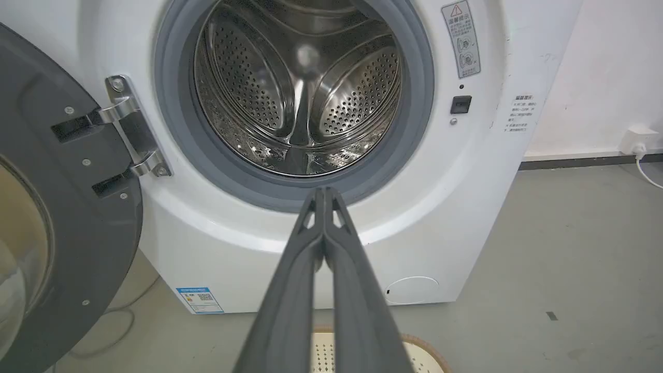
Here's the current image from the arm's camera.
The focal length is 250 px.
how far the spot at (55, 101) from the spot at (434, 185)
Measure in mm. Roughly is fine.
462
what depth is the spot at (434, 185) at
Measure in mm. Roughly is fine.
386
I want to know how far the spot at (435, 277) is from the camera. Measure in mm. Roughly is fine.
505
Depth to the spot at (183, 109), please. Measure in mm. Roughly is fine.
324
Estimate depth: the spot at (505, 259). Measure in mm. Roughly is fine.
683
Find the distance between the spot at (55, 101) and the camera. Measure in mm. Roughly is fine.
236
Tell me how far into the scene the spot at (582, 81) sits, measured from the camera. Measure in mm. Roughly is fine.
796
